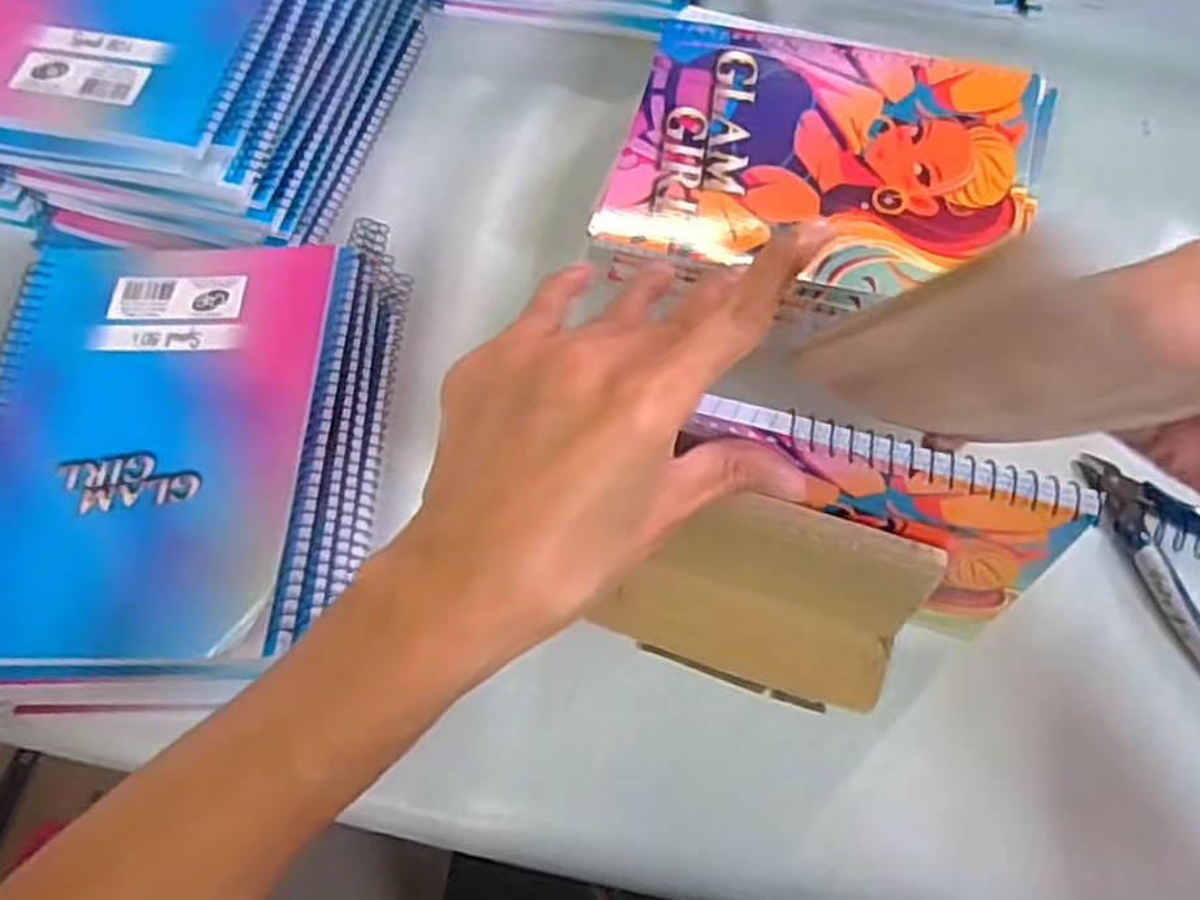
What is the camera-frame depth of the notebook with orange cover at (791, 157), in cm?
43.9
